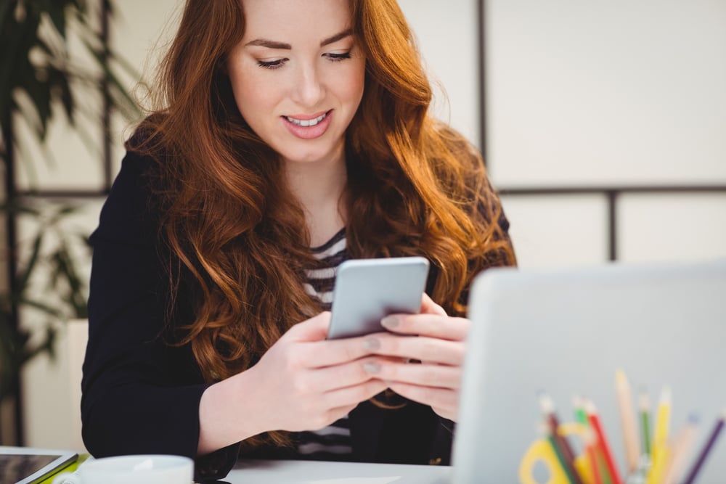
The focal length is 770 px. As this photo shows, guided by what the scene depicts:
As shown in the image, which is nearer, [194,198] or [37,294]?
[194,198]

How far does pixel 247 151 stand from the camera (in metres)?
1.31

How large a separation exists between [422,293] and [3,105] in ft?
5.11

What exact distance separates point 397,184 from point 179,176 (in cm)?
39

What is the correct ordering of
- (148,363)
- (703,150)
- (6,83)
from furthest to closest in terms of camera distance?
(703,150), (6,83), (148,363)

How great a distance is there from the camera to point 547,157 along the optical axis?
8.14ft

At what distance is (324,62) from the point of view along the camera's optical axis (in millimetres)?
1172

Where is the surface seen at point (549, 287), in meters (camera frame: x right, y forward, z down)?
(0.13, 0.54, 0.03)

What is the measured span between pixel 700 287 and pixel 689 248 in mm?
2011

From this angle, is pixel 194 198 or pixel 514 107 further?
pixel 514 107

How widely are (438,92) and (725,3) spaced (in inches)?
38.1

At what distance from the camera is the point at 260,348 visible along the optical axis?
4.05 feet

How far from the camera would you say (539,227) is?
8.19ft

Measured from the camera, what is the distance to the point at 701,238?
7.95 feet

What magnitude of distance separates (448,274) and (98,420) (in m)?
0.61

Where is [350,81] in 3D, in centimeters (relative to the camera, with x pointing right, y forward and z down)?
(-2, 120, -25)

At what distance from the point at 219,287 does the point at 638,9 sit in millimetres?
1781

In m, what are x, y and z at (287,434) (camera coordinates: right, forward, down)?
(-0.12, 1.21, 0.30)

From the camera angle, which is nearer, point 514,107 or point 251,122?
point 251,122

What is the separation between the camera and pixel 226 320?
120cm

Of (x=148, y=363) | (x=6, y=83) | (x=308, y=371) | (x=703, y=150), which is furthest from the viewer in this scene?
(x=703, y=150)

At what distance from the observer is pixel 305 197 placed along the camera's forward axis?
1.38 meters

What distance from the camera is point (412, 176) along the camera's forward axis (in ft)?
4.46
